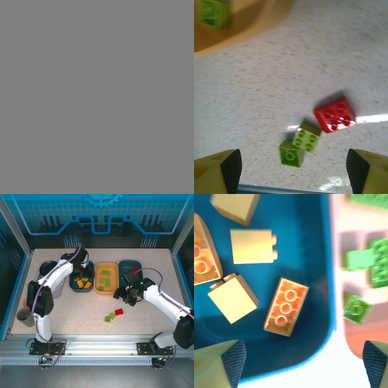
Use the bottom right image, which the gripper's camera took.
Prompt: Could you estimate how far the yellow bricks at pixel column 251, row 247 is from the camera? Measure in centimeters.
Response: 15.2 centimeters or so.

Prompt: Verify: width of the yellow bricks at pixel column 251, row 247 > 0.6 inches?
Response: Yep

